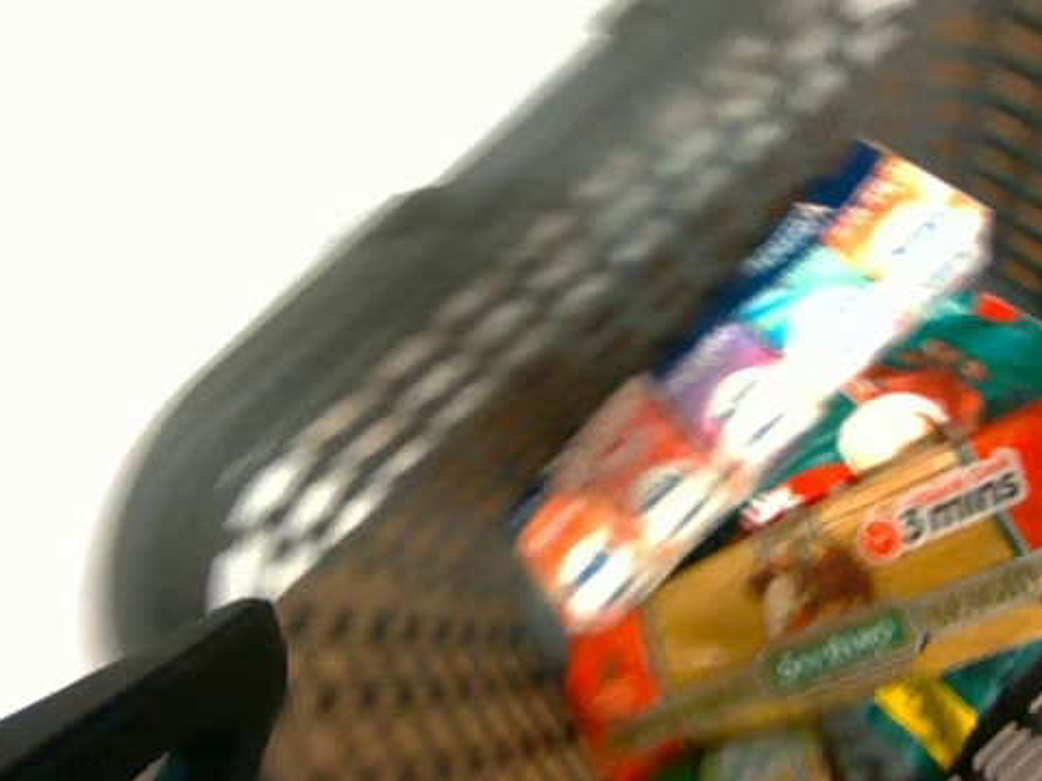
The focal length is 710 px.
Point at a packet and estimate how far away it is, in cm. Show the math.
Position in the image: (949, 562)
Edges: (875, 476), (938, 673)
Size in pixels = √((938 − 875)² + (673 − 476)²) = 207 px
Real size ≈ 8.8 cm
Distance from the camera = focal length × real size ÷ size in pixels = 710 × 8.8 ÷ 207 = 30.2 cm
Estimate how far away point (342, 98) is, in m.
0.224
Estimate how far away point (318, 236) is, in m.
0.243
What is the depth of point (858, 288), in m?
0.318
